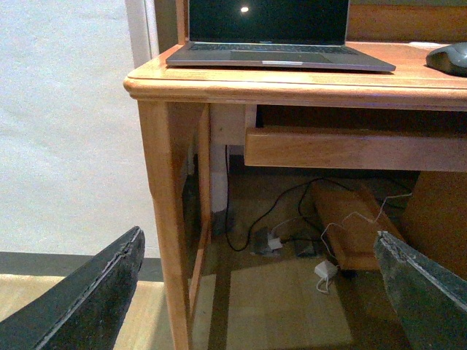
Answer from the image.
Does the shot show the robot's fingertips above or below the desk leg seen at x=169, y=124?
below

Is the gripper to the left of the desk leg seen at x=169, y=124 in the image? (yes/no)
no

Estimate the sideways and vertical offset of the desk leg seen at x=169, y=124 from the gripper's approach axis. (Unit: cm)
9.0cm left; 5.7cm down

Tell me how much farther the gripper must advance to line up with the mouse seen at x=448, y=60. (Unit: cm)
33.4cm

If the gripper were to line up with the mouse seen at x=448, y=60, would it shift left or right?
right

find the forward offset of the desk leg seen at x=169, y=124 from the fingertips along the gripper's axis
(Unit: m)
0.283m

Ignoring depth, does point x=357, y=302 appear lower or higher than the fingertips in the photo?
lower

